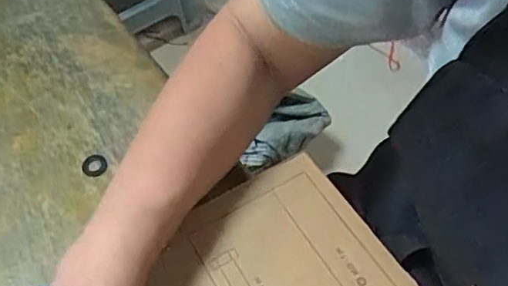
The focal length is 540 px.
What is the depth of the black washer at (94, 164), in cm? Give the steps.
Edges: (81, 165), (108, 165)
Physical size ≈ 2.1 cm
Apparent size = 108 - 81 = 27 px
Distance from the camera = focal length * physical size / apparent size = 540 * 2.1 / 27 = 42.0 cm
